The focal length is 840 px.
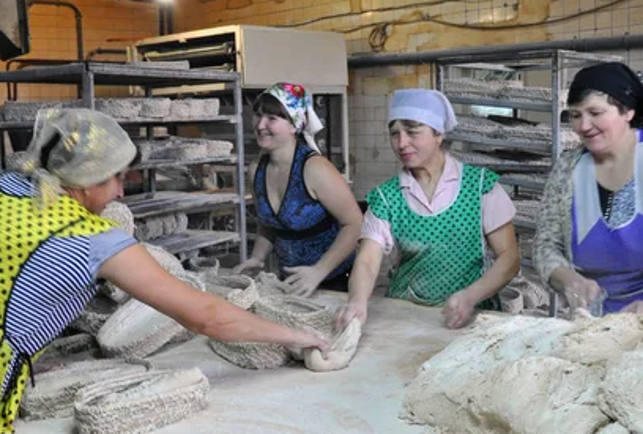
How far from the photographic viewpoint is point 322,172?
329 centimetres

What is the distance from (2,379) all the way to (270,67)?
537 centimetres

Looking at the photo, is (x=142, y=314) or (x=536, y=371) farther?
(x=142, y=314)

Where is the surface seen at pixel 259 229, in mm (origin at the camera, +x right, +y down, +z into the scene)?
(-270, 55, 3631)

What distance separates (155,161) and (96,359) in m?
2.43

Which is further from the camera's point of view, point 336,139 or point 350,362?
point 336,139

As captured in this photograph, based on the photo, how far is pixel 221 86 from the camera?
19.9ft

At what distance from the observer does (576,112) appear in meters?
2.41

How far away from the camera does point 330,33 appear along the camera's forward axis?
7.46 meters

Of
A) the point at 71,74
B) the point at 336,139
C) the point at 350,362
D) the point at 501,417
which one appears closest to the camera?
the point at 501,417

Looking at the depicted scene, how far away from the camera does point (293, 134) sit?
11.1 ft

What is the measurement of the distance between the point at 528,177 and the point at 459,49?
9.06ft

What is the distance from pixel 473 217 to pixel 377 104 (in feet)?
17.2

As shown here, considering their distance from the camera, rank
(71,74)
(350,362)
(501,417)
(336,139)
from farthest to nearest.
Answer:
1. (336,139)
2. (71,74)
3. (350,362)
4. (501,417)

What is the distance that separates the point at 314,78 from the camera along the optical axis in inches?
287

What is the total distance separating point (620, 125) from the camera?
238cm

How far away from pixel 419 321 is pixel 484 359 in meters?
0.80

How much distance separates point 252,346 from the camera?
223cm

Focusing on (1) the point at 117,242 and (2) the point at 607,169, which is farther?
(2) the point at 607,169

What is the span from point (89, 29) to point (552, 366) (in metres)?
8.98

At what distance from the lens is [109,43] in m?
9.85

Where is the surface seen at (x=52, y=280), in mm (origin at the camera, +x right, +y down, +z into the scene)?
(-549, 129, 1702)

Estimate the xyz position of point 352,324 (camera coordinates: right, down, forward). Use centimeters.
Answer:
(8, 29, 228)
